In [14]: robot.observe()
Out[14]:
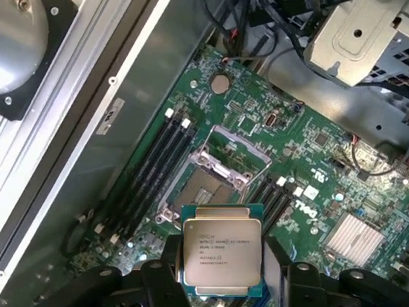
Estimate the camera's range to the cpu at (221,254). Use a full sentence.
The camera is separated from the cpu at (221,254) by 5.4 in.
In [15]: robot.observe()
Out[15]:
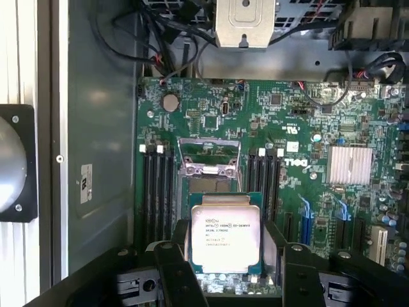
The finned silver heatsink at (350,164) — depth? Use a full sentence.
The depth of the finned silver heatsink at (350,164) is 11.0 in.
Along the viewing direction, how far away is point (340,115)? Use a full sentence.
Along the camera's viewing axis, point (340,115) is 11.1 in out.
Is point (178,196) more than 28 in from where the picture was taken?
No.
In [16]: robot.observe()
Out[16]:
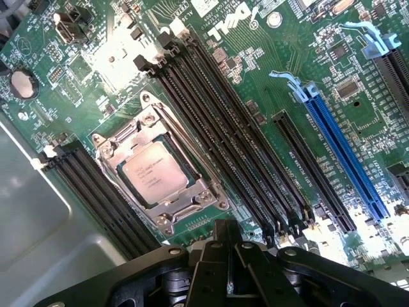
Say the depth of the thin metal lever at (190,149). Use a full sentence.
The camera's distance to the thin metal lever at (190,149) comes out to 6.9 in.
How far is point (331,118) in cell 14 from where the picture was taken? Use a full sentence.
Seen from the camera, point (331,118) in cell 14 lies at a depth of 12.4 in.
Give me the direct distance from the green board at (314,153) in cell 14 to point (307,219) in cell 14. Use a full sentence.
The green board at (314,153) in cell 14 and point (307,219) in cell 14 are 2.8 in apart.
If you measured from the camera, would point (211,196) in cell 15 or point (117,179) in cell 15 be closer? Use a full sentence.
Looking at point (211,196) in cell 15 and point (117,179) in cell 15, what sits nearer the lens is point (211,196) in cell 15.
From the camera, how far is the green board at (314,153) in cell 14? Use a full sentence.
From the lens, the green board at (314,153) in cell 14 is about 12.0 in away.
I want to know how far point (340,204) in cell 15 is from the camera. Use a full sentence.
The camera's distance to point (340,204) in cell 15 comes out to 11.4 in.
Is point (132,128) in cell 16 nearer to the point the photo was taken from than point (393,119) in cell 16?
No.
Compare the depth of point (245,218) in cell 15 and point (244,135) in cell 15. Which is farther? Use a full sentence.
Checking point (245,218) in cell 15 against point (244,135) in cell 15, the farther from the camera turns out to be point (244,135) in cell 15.
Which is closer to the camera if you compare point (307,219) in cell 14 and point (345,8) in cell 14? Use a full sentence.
Of point (345,8) in cell 14 and point (307,219) in cell 14, the one nearer the lens is point (345,8) in cell 14.
